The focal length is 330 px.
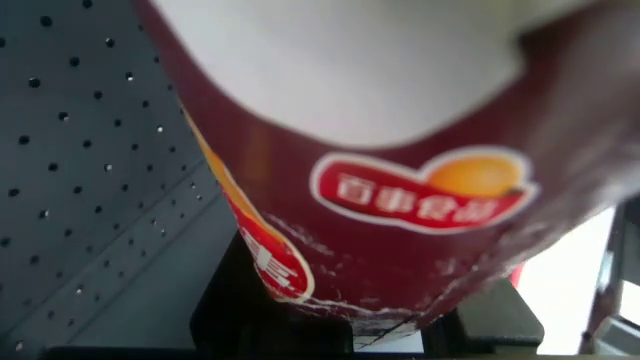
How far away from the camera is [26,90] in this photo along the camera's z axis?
0.171 meters

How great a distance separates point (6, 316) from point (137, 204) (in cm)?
10.3

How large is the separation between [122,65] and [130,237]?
0.138 metres

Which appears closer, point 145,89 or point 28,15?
point 28,15

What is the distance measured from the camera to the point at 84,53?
187 millimetres

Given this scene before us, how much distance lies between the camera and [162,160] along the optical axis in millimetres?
266

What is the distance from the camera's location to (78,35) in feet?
0.594

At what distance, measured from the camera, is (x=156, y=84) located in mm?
237

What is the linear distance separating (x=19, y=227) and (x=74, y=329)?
0.111 m

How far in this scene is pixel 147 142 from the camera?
9.71 inches

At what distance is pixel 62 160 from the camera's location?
7.85 inches

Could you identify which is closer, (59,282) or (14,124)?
(14,124)

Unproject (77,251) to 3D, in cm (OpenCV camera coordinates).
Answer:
(-17.7, 5.0, 23.3)

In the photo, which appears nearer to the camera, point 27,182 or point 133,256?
point 27,182

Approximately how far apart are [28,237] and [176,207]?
11.1cm

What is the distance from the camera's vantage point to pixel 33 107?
177 millimetres

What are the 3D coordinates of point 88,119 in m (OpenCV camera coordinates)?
(-0.147, -0.039, 0.203)
